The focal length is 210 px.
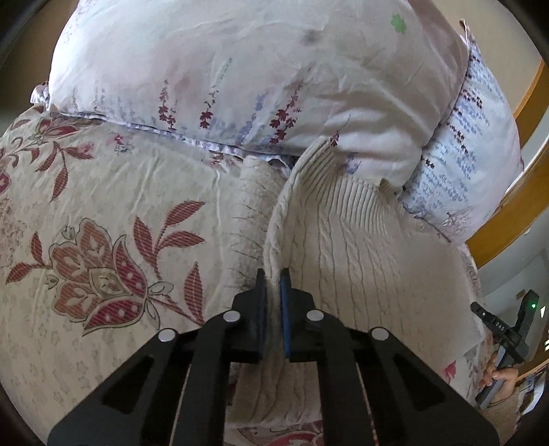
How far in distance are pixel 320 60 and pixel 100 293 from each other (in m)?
0.220

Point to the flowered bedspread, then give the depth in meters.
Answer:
(103, 206), 0.118 meters

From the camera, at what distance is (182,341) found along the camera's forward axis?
6.6 cm

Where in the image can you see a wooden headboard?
(508, 213)

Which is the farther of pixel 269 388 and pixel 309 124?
pixel 309 124

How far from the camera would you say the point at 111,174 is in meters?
0.134

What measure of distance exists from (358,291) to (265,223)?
9.0 centimetres

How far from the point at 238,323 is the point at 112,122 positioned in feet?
0.781

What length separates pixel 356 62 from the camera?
0.410ft

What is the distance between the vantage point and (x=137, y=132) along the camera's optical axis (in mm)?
171

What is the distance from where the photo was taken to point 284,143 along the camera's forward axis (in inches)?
7.36

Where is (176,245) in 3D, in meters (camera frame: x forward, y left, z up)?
(0.132, 0.066, -0.015)

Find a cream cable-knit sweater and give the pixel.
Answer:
(360, 247)

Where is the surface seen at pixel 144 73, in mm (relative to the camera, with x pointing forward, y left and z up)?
(111, 101, 118)

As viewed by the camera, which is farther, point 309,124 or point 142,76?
point 309,124

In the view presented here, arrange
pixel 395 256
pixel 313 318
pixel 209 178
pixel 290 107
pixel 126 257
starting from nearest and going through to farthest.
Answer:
pixel 313 318 < pixel 126 257 < pixel 290 107 < pixel 209 178 < pixel 395 256

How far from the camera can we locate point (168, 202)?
0.482ft

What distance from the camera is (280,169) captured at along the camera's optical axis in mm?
219

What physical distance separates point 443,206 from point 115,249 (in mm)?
486

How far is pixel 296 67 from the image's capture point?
0.418 feet
